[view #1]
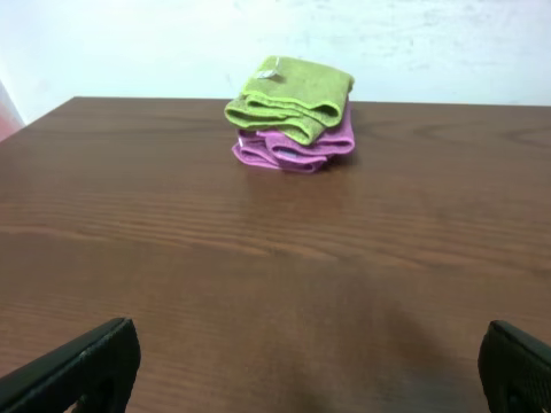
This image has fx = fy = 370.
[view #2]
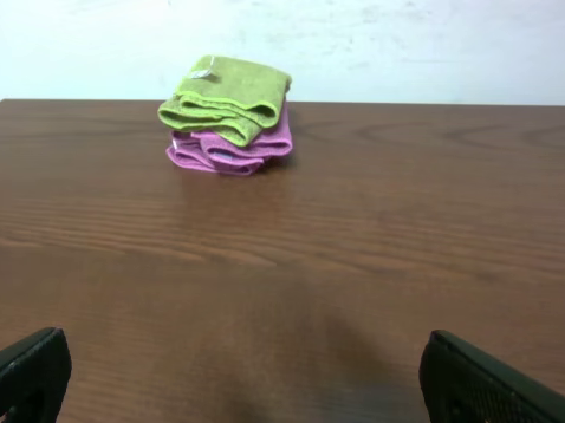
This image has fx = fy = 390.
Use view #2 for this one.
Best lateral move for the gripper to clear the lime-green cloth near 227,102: right.
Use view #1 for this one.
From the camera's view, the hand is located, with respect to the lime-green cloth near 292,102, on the right.
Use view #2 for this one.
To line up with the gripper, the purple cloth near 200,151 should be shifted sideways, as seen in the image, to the right.
